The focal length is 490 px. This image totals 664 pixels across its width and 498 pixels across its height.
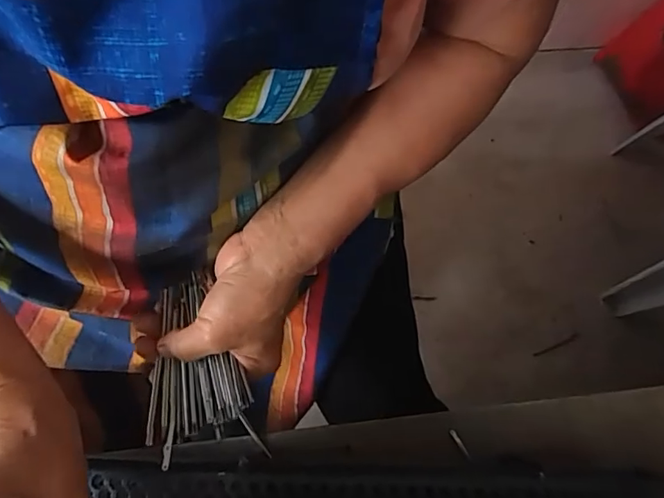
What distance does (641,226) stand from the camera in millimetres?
1213

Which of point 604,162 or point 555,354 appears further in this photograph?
point 604,162

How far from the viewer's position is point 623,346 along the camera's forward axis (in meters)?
0.96

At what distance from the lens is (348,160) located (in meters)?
0.32

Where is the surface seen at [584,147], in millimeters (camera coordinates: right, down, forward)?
(543, -219, 1084)

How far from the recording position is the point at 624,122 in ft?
3.54

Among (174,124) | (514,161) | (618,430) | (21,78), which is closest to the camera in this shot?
(21,78)

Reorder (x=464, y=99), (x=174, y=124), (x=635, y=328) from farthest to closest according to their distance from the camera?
(x=635, y=328), (x=464, y=99), (x=174, y=124)

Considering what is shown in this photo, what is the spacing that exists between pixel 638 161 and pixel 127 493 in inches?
53.26

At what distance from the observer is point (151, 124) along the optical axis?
25.8 cm

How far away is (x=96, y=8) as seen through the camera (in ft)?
0.54

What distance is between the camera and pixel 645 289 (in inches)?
34.39

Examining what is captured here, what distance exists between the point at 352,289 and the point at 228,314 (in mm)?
177

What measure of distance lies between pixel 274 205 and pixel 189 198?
58mm

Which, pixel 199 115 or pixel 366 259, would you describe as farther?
pixel 366 259

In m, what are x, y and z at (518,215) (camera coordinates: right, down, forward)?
(0.390, -0.069, 1.043)

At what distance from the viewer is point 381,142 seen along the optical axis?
313 millimetres

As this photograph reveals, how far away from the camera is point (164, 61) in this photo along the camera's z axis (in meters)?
0.18

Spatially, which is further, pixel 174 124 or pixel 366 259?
pixel 366 259

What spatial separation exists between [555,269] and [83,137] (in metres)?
0.98

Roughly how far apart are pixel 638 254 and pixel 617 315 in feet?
1.00

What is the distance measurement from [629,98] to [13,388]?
118.9 cm

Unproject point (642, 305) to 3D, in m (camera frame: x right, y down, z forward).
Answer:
(0.540, 0.099, 0.881)
